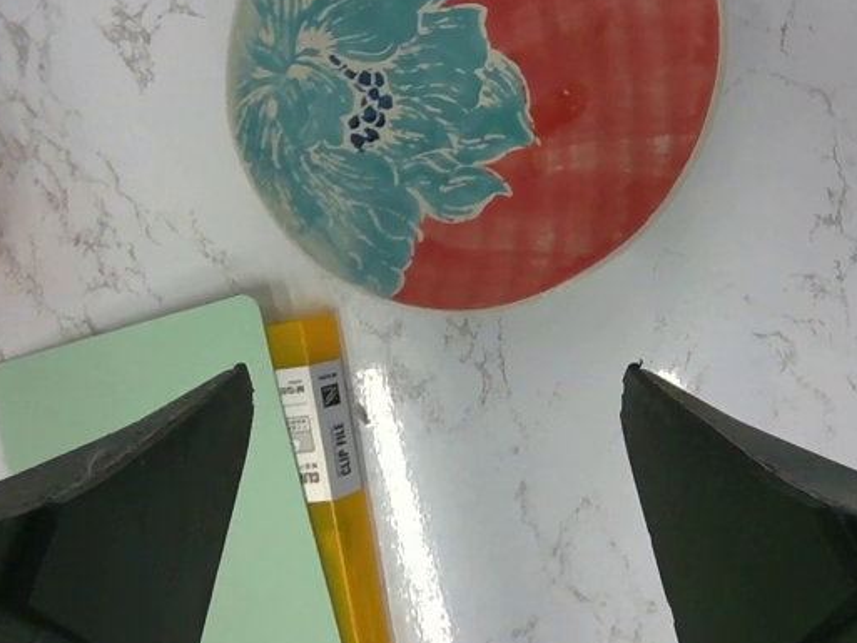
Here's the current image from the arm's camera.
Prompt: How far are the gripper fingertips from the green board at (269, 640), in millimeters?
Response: 278 mm

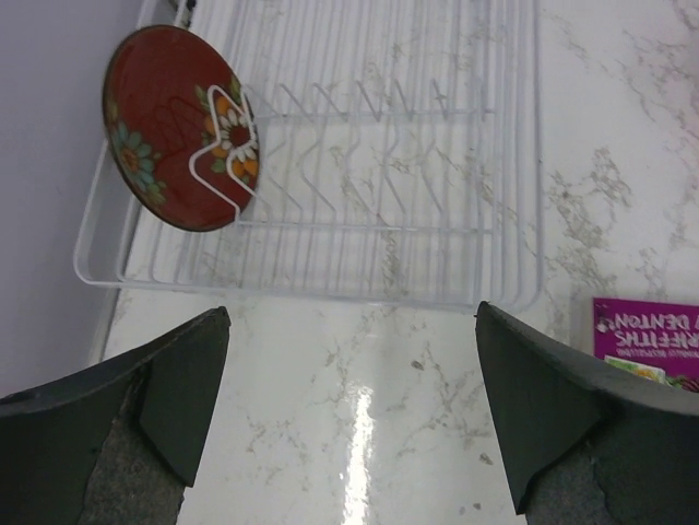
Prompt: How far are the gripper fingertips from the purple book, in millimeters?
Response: 262 mm

